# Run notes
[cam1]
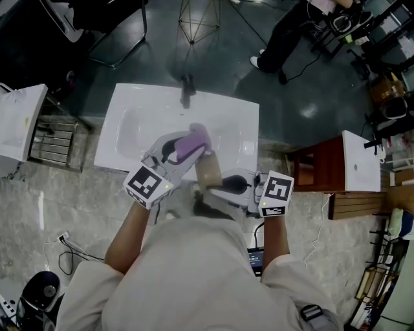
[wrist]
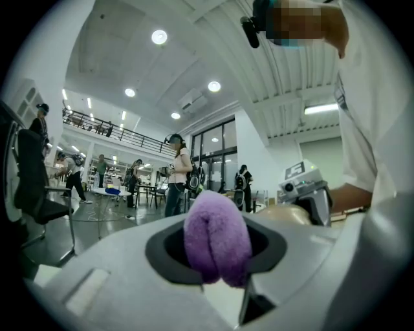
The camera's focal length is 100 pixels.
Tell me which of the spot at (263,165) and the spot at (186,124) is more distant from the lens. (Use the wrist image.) My answer is the spot at (186,124).
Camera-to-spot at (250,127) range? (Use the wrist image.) Its depth is about 3.74 m.
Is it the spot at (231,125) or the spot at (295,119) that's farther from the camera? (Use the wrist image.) Looks like the spot at (231,125).
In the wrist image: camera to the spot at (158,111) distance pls The depth is 5.07 m.
